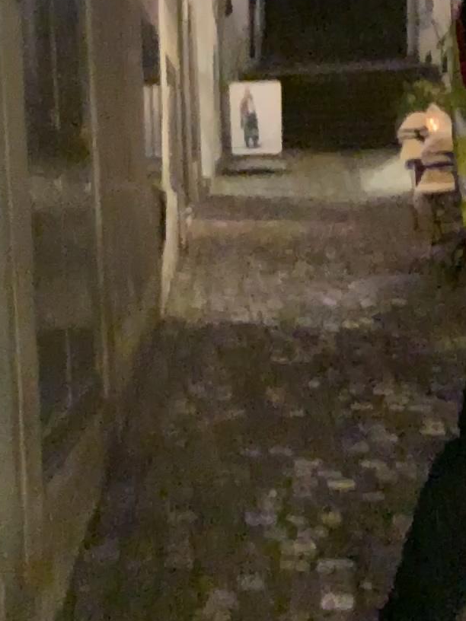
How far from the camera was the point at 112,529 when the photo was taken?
332 centimetres

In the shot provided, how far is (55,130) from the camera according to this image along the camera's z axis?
12.0 ft

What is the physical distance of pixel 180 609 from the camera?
2.83 meters

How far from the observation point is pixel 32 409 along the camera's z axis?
2535 millimetres

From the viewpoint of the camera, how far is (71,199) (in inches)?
149

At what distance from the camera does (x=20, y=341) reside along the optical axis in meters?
2.39

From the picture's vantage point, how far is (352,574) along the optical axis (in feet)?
9.96

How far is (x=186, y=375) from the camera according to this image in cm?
476

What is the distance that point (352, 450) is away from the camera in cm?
400
